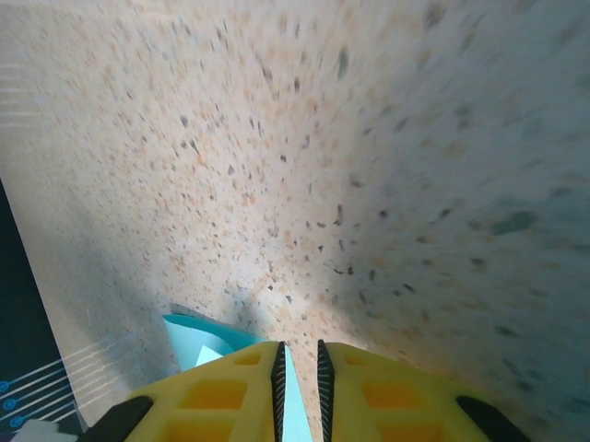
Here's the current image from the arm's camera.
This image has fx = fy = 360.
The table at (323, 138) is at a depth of 86 millimetres.
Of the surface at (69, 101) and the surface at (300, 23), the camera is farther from the surface at (69, 101).
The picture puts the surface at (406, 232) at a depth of 78 millimetres.
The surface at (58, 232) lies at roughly 351 millimetres from the camera.
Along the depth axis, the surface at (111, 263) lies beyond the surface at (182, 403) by 184 millimetres.
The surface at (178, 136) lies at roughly 135 millimetres from the camera.
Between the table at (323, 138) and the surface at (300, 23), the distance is 26 millimetres.
